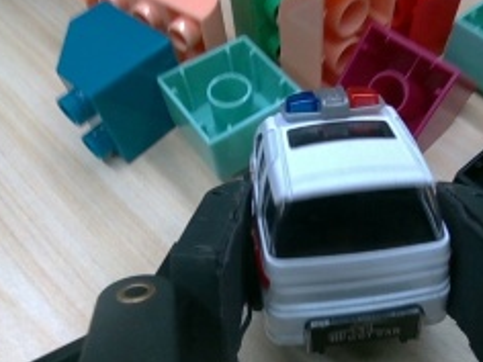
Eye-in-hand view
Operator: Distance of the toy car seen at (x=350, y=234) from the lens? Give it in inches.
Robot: Approx. 2.9 in
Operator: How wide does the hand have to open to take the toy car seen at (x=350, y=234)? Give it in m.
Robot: Approx. 0.032 m
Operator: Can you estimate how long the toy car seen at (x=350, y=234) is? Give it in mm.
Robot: Approx. 48 mm
